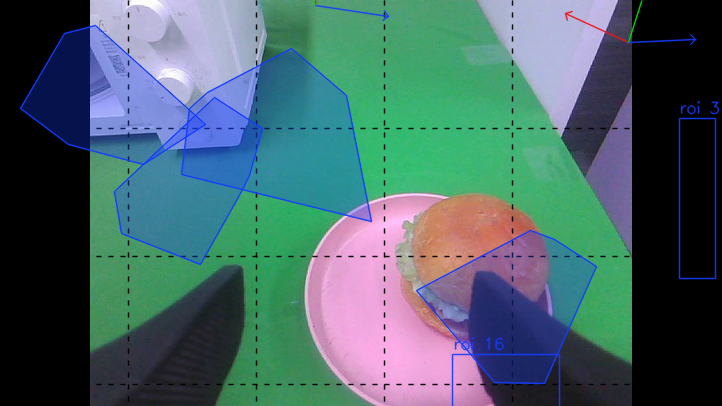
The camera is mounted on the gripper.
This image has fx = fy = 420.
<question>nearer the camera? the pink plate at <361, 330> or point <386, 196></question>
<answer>The pink plate at <361, 330></answer>
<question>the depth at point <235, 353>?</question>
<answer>110 millimeters</answer>
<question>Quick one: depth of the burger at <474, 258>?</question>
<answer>310 millimeters</answer>
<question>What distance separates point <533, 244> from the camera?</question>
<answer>313 millimeters</answer>
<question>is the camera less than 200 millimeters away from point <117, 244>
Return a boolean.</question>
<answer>False</answer>
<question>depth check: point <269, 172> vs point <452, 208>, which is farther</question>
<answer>Point <269, 172></answer>
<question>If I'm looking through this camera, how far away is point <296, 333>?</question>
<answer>373 millimeters</answer>
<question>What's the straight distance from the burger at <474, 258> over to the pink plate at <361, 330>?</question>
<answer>125 millimeters</answer>
